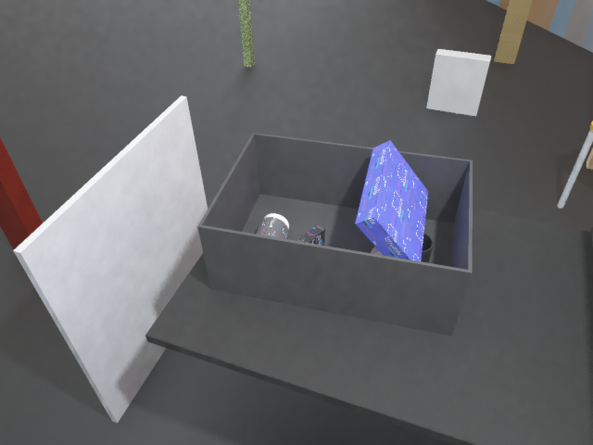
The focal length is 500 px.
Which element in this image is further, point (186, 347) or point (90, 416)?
point (90, 416)

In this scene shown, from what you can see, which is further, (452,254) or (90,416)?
(90,416)

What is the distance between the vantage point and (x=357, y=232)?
1425 millimetres

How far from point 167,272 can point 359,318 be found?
2.700 feet

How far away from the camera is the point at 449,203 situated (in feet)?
4.60

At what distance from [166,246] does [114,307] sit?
0.29 m

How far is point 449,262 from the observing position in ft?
4.37

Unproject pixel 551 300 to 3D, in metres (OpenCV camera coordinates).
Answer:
(0.629, 0.193, 1.235)

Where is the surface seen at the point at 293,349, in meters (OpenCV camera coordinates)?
(-0.007, 0.292, 1.149)

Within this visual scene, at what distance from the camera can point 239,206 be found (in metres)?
1.38

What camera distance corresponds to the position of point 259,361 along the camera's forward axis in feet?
3.71

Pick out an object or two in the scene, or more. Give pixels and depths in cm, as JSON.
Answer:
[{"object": "box", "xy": [393, 205], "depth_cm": 117.9}]

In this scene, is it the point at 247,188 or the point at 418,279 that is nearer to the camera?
the point at 418,279

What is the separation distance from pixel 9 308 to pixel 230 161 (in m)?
1.27

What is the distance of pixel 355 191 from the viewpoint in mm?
1458

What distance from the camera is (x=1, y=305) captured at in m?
2.05

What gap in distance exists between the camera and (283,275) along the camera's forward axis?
1175mm

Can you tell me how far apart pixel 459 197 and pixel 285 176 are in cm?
49.5
